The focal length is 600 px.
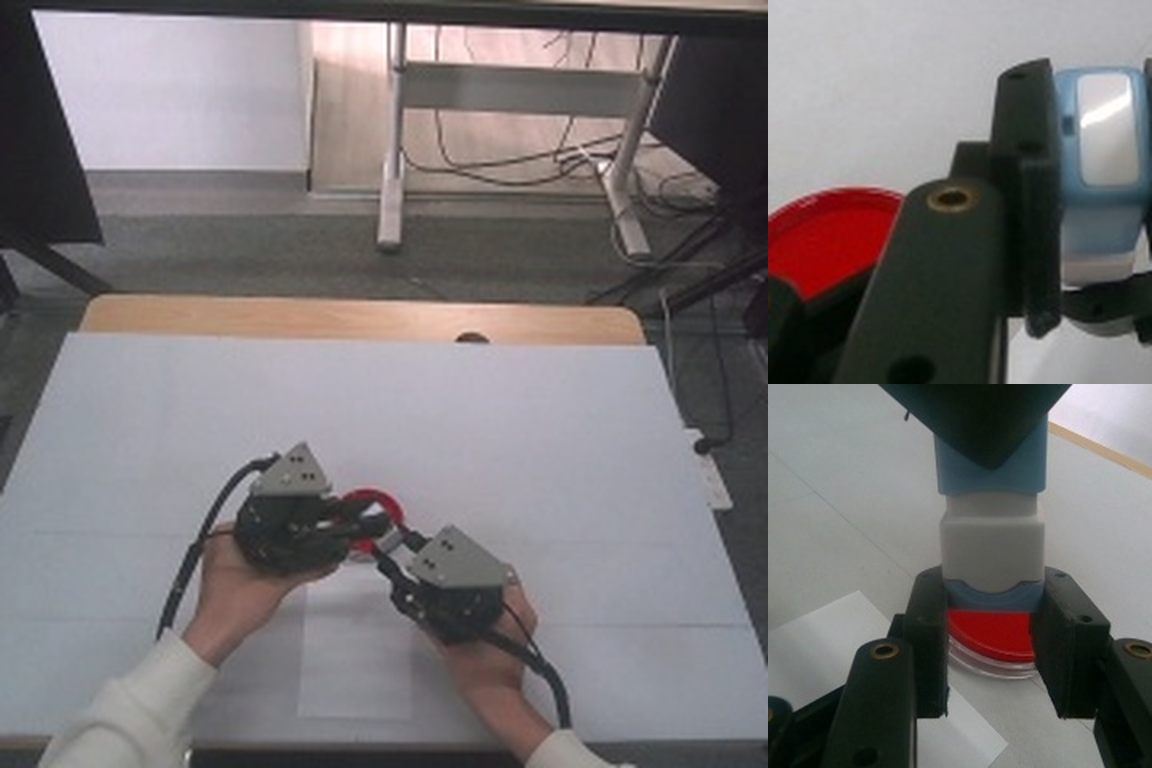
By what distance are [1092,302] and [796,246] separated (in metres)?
0.11

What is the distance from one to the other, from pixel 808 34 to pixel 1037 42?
0.11 meters

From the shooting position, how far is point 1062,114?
10.4 centimetres

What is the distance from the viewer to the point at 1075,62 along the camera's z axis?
28.7cm

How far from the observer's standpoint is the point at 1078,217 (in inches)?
3.95

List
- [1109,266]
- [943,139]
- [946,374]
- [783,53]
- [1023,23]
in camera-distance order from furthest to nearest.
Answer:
[1023,23] > [783,53] > [943,139] > [1109,266] > [946,374]

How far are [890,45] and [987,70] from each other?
46mm

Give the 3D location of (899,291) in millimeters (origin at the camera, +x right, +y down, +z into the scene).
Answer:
(-6, 11, 66)

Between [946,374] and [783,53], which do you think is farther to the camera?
[783,53]

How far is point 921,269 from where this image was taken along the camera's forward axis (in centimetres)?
6.9

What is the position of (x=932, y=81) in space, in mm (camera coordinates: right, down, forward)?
(-11, -50, 273)

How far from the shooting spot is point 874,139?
0.25 m

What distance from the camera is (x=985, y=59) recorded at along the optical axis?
0.933 ft

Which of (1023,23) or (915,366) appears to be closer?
(915,366)

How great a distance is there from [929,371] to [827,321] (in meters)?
0.03

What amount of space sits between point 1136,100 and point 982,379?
0.06 m

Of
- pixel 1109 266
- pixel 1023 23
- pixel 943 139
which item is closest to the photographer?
pixel 1109 266

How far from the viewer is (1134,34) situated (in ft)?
0.99

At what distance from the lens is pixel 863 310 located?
2.53 inches

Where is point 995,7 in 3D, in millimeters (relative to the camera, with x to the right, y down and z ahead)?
(19, -96, 308)

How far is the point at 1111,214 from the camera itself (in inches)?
3.93

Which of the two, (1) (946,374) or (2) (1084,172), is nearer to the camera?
(1) (946,374)
